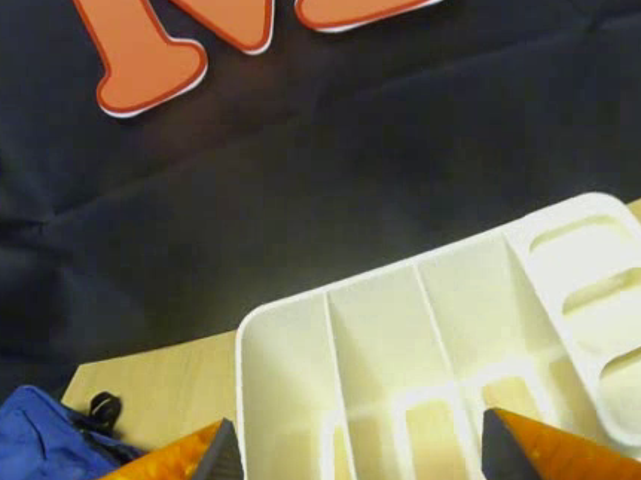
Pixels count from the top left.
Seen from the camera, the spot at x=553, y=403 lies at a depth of 15.2 inches.
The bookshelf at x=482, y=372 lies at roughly 17.6 inches from the camera.
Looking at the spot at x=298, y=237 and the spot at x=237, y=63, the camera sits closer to the spot at x=237, y=63.
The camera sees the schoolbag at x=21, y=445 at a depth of 18.5 inches.
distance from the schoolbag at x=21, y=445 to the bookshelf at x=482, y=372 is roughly 22.4 inches
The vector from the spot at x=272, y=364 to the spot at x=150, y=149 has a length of 10.8 inches.
